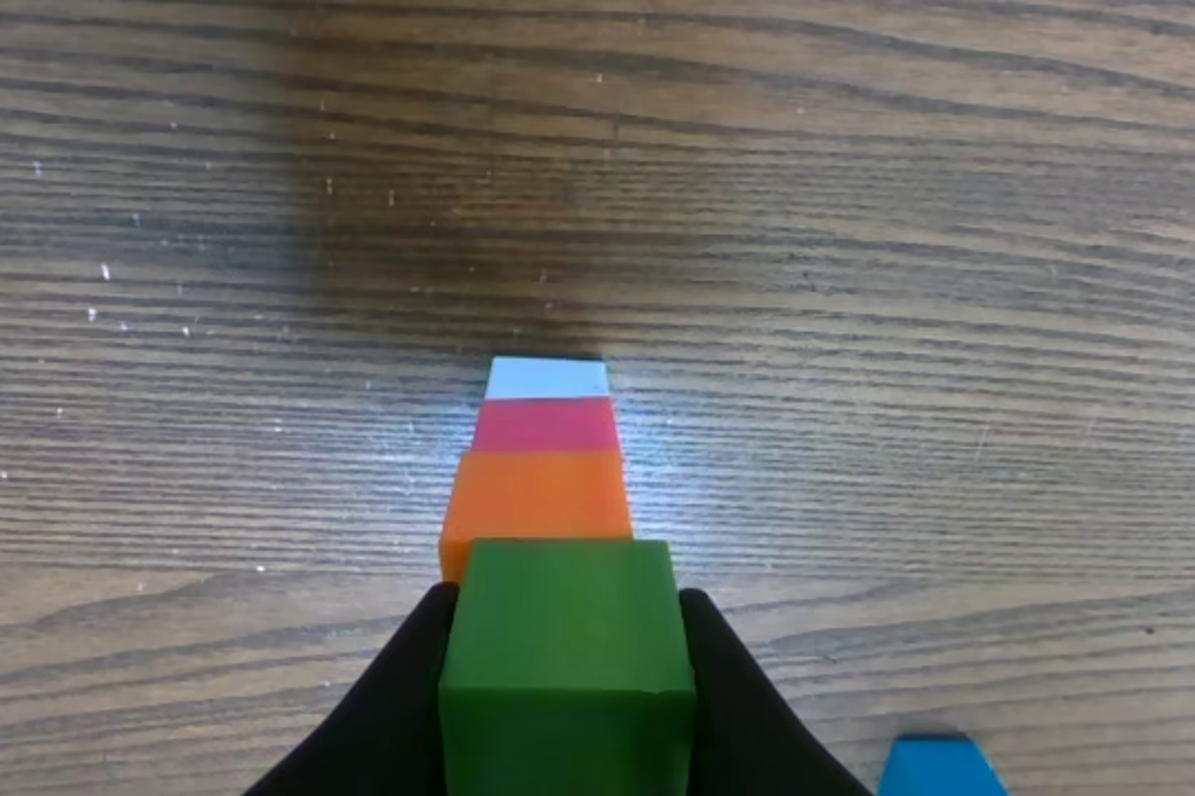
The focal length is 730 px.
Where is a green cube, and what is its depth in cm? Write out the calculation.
Pixel: (569, 675)
Edges: (443, 667), (691, 667)
Size in pixels = 691 - 443 = 248 px
Actual size ≈ 2.6 cm
Depth = focal length · actual size / size in pixels = 730 · 2.6 / 248 = 7.7 cm
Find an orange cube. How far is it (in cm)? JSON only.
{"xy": [530, 496], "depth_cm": 10.8}
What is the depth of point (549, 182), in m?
0.15
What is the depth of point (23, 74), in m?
0.14
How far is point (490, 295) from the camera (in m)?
0.16
